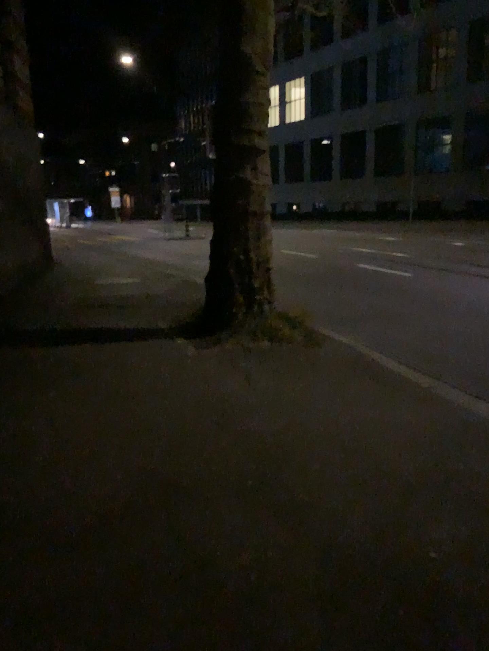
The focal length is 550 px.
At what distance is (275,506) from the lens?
2836 mm

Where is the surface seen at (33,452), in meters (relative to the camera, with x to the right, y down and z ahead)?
(-1.32, 0.84, 3.42)

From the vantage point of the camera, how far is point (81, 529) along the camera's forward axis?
260 cm

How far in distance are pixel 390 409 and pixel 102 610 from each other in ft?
9.14

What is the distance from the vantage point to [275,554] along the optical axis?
2.42 meters

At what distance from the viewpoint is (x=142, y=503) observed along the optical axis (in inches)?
112

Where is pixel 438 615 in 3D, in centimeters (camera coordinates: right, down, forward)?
(74, 113, 207)

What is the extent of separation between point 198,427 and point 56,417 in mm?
1068

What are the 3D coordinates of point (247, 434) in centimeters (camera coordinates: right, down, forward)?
(2, 80, 373)

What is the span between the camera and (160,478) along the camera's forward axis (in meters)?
3.12

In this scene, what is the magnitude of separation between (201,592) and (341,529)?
0.79 m

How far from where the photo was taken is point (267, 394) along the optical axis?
4535 millimetres

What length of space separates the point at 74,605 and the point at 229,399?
2410 mm

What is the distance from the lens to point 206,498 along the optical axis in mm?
2904

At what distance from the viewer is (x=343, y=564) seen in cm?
236

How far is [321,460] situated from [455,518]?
88cm

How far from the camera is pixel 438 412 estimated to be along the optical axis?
424cm
